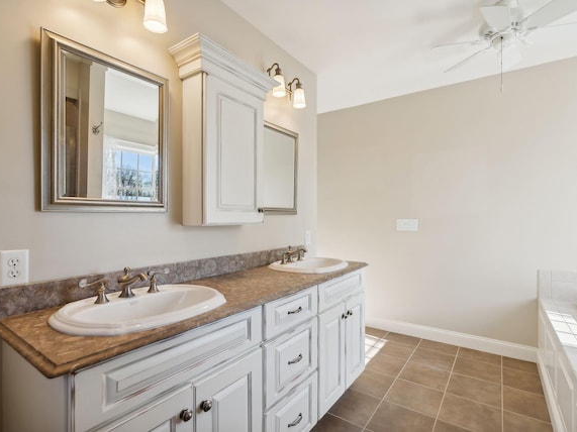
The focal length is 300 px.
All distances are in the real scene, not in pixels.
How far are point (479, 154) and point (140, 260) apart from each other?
2.86 m

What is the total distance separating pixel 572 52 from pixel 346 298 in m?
2.60

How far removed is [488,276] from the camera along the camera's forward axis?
8.83 ft

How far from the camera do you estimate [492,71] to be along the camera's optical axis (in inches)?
102

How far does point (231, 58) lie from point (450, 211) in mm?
2375

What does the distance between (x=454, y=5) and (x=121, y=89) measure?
1903 mm

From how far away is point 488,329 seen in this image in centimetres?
269

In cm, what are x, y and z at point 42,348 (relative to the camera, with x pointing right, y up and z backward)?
(-62, -34, -77)

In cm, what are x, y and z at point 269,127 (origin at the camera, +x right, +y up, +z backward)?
(-13, 62, -212)

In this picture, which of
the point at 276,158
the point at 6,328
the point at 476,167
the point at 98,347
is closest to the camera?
the point at 98,347

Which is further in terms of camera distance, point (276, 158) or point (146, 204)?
point (276, 158)

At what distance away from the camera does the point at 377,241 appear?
3268mm

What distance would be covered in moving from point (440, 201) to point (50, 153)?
2.95 m

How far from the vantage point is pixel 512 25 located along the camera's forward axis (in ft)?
6.05

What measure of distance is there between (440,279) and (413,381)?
1070 mm

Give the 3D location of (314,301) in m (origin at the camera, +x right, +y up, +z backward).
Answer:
(0.14, -0.46, -1.62)

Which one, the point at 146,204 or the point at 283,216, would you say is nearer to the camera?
the point at 146,204

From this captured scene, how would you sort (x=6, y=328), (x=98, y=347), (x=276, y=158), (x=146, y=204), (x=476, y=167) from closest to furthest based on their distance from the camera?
1. (x=98, y=347)
2. (x=6, y=328)
3. (x=146, y=204)
4. (x=276, y=158)
5. (x=476, y=167)

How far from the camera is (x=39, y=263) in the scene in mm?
1093

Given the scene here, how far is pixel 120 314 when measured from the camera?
113 centimetres

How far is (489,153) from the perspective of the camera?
8.77ft

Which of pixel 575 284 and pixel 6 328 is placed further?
pixel 575 284

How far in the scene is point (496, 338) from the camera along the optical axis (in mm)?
2661
